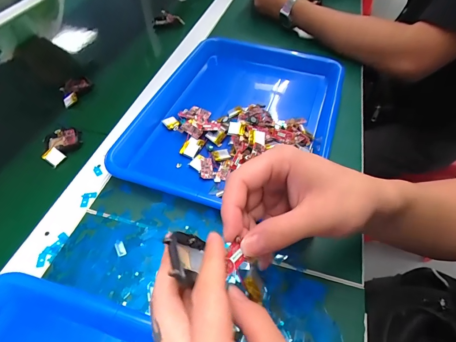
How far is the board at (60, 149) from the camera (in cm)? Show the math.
Endpoints: (42, 159), (76, 129)
True span ≈ 6.1 cm
Span in the image = √((76 - 42)² + (159 - 129)²) = 45 px
Focal length ≈ 290 px
Depth = focal length × true span / span in the image = 290 × 6.1 / 45 = 39.3 cm
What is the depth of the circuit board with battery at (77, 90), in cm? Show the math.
Endpoints: (63, 105), (89, 80)
True span ≈ 5.7 cm
Span in the image = √((89 - 63)² + (105 - 80)²) = 36 px
Depth = focal length × true span / span in the image = 290 × 5.7 / 36 = 45.9 cm
